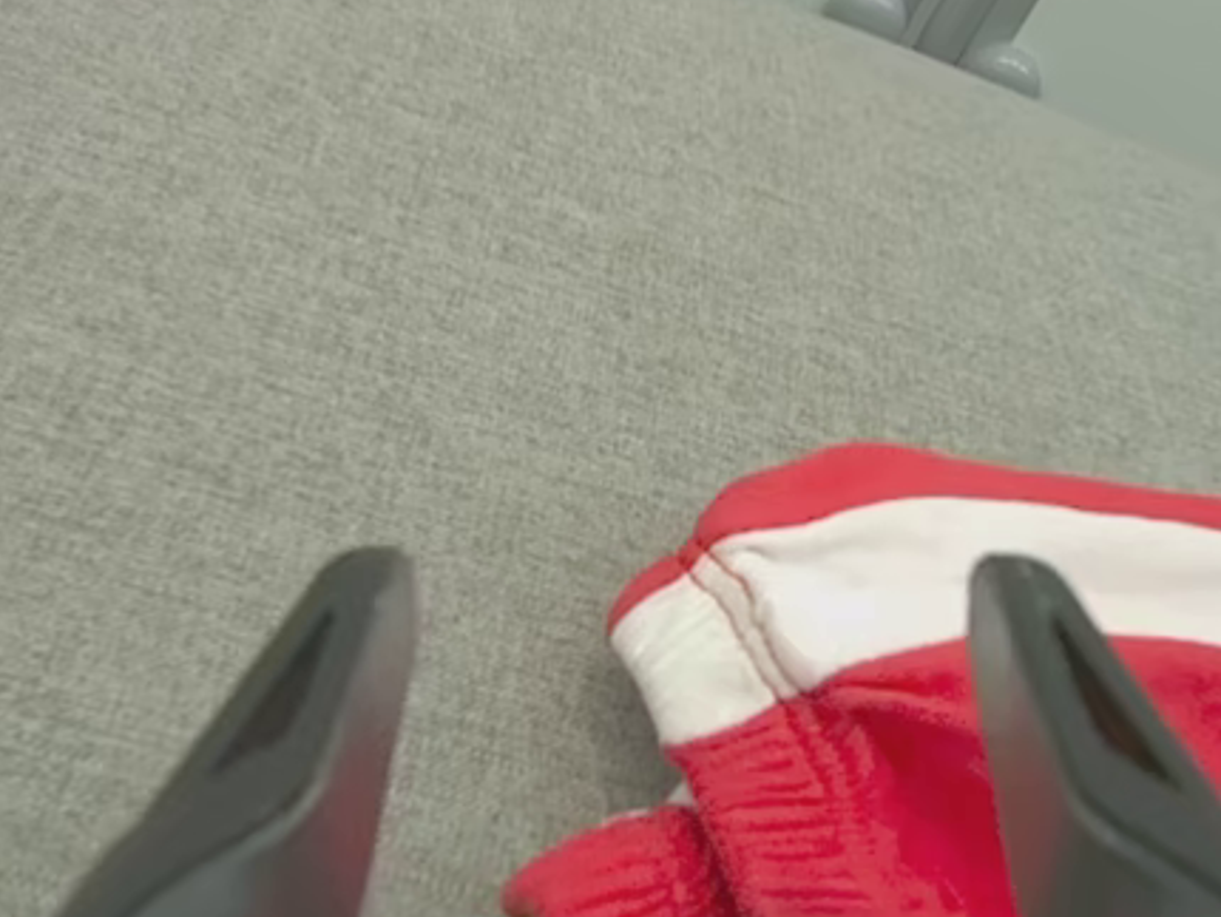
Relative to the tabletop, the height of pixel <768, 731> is 3.1 centimetres.
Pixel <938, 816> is 3.1 centimetres above the tabletop.
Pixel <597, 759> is 0.0 centimetres above the tabletop.
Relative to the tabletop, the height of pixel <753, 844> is 3.0 centimetres.
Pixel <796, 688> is 3.4 centimetres above the tabletop.
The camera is 14.9 centimetres above the tabletop.
